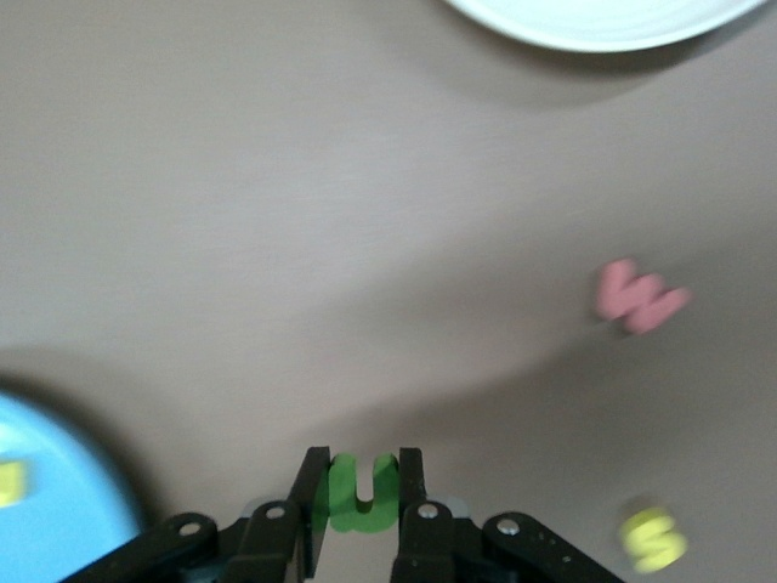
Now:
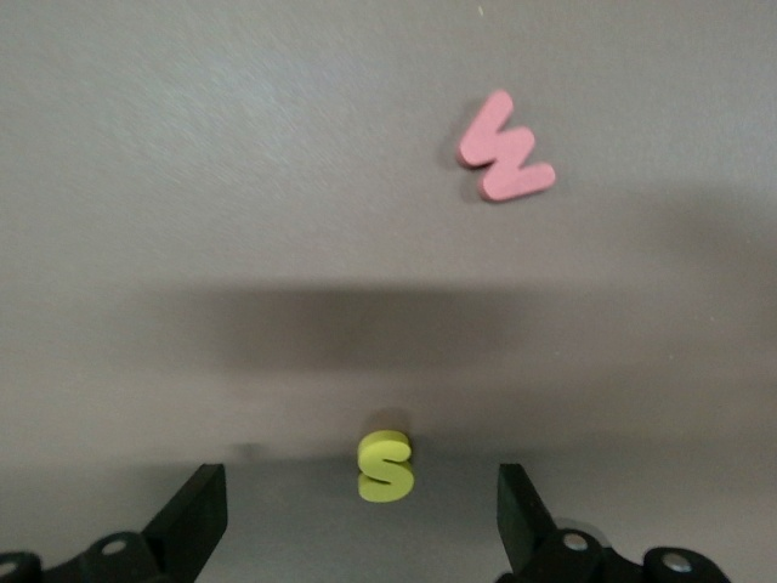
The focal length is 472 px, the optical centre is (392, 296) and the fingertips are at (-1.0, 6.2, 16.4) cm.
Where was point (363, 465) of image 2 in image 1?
[642, 540]
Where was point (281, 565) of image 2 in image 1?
out of view
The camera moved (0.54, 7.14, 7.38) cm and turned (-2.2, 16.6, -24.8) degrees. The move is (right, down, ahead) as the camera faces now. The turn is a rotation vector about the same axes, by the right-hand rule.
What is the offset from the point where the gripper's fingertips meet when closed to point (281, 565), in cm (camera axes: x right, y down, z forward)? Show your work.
Match in image 1: out of view, so can't triangulate
Depth by eye ≈ 17.8 cm
Right of the camera = (x - centre x) × depth / focal length = (281 - 392) × 17.8 / 472 = -4.2 cm
Down from the camera = (y - centre y) × depth / focal length = (565 - 296) × 17.8 / 472 = 10.1 cm
Offset = (right, down, depth) - fingertips = (-4.2, 10.1, 17.8) - (-1.0, 6.2, 16.4) = (-3.2, 3.9, 1.4) cm
Between the fingers? no
